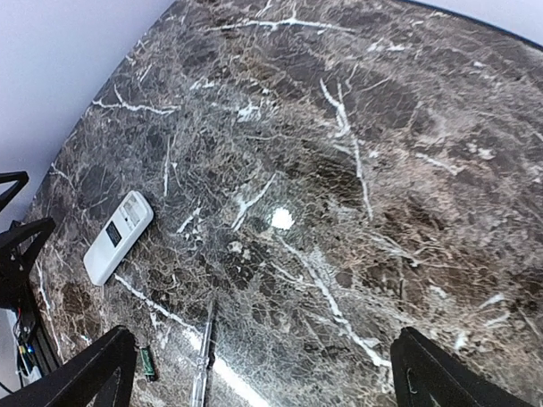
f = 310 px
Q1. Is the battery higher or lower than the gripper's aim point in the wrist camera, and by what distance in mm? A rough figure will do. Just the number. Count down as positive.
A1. 220

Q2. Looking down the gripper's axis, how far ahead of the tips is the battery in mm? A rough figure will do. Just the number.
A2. 108

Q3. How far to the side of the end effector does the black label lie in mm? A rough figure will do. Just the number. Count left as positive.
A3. 194

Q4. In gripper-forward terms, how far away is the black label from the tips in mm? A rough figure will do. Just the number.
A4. 238

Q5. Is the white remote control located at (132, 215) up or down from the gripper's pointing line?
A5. down

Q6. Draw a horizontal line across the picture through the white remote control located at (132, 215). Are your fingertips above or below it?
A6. below

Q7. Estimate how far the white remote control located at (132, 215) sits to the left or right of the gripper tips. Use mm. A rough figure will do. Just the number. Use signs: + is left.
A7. 164

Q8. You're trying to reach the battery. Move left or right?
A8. left

